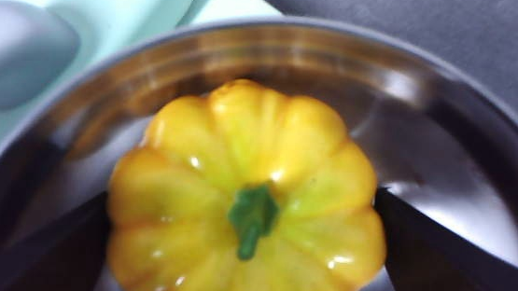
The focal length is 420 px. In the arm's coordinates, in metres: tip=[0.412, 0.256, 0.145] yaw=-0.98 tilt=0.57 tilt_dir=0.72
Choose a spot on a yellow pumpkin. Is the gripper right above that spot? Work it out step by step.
Yellow pumpkin: pixel (245, 152)
Going straight down, the gripper lands at: (245, 205)
Offset right in the image ≈ 0.001 m
Offset up in the image ≈ 0.014 m
Image right, in the arm's axes = (cos(yaw), sin(yaw)) = (cos(-0.98), sin(-0.98)) = (0.557, -0.830)
Image up, in the arm's axes = (-sin(yaw), cos(yaw)) = (0.830, 0.557)
Move = offset right * image right + offset up * image up = 0.001 * (0.557, -0.830) + 0.014 * (0.830, 0.557) = (0.012, 0.007) m
New position = tip + move = (0.412, 0.256) + (0.012, 0.007) = (0.424, 0.263) m
Distance to move = sqrt(0.012^2 + 0.007^2) = 0.014 m
Lined up (within 0.02 m)? 0.014 < 0.02, so yes
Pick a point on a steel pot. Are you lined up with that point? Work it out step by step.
Steel pot: pixel (310, 60)
Going straight down, the gripper lands at: (245, 205)
Offset right in the image ≈ 0.018 m
Offset up in the image ≈ 0.039 m
Image right, in the arm's axes = (cos(yaw), sin(yaw)) = (cos(-0.98), sin(-0.98)) = (0.557, -0.830)
Image up, in the arm's axes = (-sin(yaw), cos(yaw)) = (0.830, 0.557)
Move = offset right * image right + offset up * image up = 0.018 * (0.557, -0.830) + 0.039 * (0.830, 0.557) = (0.042, 0.007) m
New position = tip + move = (0.412, 0.256) + (0.042, 0.007) = (0.454, 0.263) m
Distance to move = sqrt(0.042^2 + 0.007^2) = 0.043 m
Lined up (within 0.02 m)? 0.043 >= 0.02, so no
